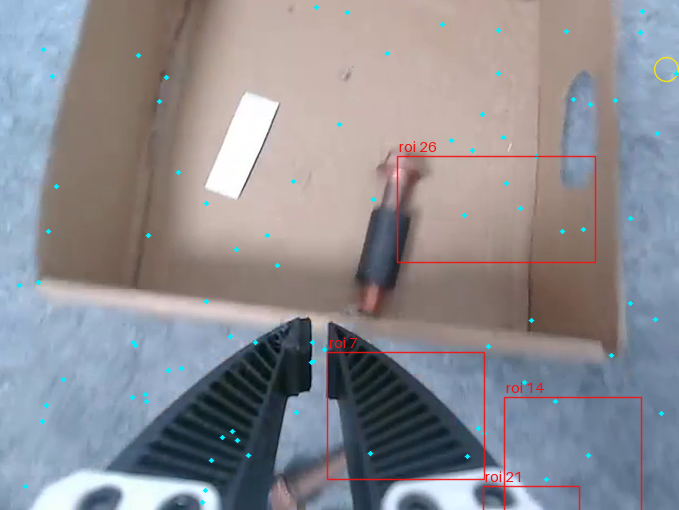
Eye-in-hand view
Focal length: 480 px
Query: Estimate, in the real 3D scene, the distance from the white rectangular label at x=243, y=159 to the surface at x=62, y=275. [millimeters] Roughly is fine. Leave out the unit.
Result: 95
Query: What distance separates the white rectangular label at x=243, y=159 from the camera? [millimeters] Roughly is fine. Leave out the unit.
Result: 231
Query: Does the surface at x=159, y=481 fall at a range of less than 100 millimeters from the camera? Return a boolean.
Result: True
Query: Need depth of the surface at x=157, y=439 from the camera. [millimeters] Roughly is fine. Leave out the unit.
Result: 85
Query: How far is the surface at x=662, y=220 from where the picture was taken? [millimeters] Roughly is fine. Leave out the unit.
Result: 226
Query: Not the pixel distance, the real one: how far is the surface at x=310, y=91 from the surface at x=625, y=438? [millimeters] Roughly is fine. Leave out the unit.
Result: 215
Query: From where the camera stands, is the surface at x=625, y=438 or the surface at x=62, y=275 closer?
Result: surface at x=62, y=275
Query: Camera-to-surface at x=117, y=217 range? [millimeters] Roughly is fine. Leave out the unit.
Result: 202
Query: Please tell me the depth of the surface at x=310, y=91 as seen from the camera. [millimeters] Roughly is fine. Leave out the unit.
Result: 238
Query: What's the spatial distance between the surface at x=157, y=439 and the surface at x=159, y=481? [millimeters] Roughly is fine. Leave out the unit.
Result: 10
